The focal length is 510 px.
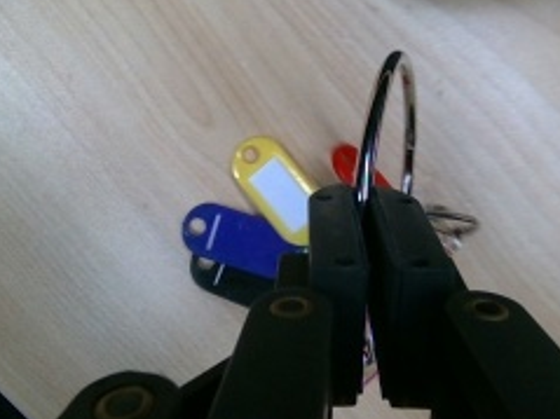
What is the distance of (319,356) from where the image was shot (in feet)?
0.21

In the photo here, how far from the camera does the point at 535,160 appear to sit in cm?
20.7

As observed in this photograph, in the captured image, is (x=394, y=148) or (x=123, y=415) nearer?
(x=123, y=415)

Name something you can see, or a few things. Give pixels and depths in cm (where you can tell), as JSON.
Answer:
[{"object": "red tag", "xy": [345, 165]}, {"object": "table", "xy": [36, 83], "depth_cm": 19.9}]

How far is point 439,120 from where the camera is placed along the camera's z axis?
20.4 cm

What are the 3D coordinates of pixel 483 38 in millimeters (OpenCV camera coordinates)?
(82, -69, 200)

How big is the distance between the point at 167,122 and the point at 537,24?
154 mm

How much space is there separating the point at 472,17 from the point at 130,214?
0.16 m

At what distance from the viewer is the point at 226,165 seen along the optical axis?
0.20 metres

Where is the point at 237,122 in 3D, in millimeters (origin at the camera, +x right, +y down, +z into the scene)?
(-16, -34, 202)

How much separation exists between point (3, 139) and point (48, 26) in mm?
46

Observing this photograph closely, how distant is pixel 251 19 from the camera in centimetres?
19.7

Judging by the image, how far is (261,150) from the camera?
201 millimetres

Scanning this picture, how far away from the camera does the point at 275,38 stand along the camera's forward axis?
0.651 feet

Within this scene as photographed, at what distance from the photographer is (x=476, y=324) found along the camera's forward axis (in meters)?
0.07

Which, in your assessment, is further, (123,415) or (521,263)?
(521,263)

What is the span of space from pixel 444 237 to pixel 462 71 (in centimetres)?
6.9
